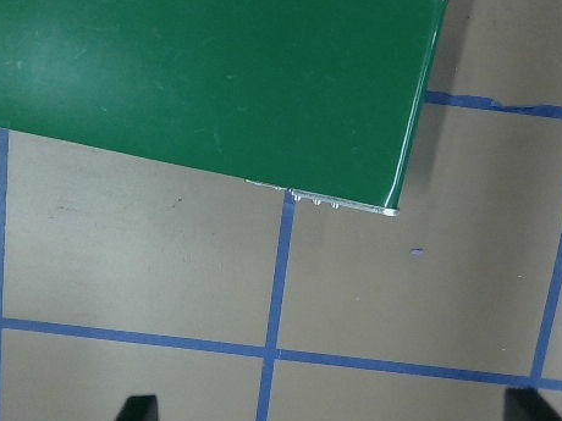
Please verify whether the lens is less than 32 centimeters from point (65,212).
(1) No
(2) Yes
(1)
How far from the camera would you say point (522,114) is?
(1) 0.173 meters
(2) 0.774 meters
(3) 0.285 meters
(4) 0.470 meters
(4)
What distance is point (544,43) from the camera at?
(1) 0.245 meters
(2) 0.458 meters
(2)
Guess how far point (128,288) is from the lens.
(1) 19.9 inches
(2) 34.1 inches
(1)
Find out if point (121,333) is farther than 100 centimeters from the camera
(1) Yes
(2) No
(2)
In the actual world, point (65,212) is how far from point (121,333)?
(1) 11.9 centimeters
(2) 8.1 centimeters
(1)
